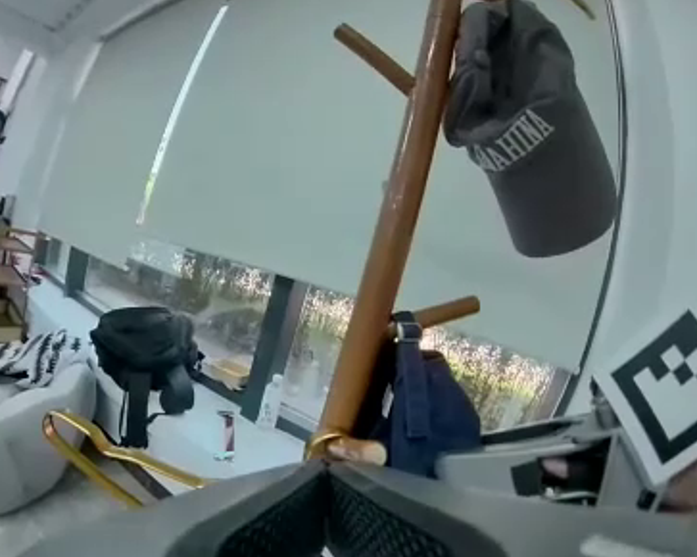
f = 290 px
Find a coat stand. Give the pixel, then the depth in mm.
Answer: x=400, y=242, 233 millimetres
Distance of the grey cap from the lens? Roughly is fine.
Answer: About 214 millimetres
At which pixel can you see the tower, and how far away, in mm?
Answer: Not in this picture
